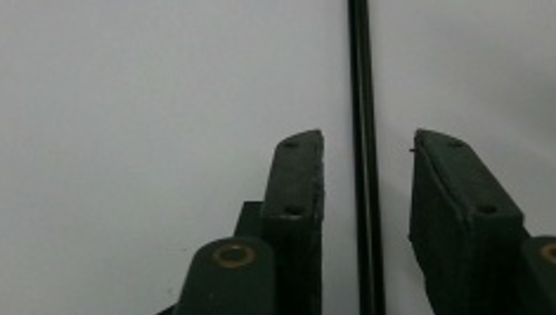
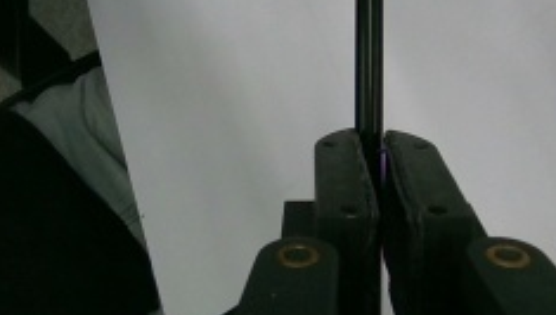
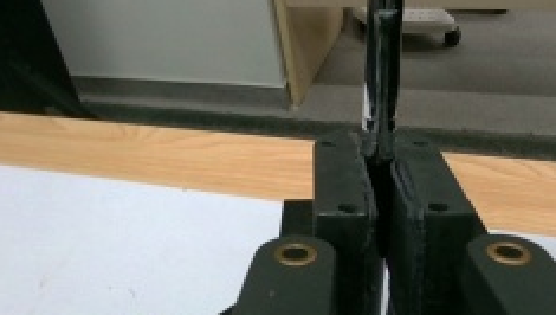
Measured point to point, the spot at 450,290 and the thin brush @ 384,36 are 4.4 cm apart.
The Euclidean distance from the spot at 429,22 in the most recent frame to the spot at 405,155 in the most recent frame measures 178.4 cm.
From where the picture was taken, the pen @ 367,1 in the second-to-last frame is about 8.5 cm away.
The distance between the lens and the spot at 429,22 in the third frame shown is 174.3 cm.
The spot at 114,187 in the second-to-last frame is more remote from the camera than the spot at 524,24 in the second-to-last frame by 16.2 cm.
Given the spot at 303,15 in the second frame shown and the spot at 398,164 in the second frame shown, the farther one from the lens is the spot at 303,15 in the second frame shown.
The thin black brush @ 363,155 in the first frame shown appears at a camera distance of 12.8 cm.
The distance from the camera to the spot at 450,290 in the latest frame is 7.8 cm.
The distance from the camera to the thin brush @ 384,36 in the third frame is 9.0 cm.
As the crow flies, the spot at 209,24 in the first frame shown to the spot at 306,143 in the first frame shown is 6.9 cm.
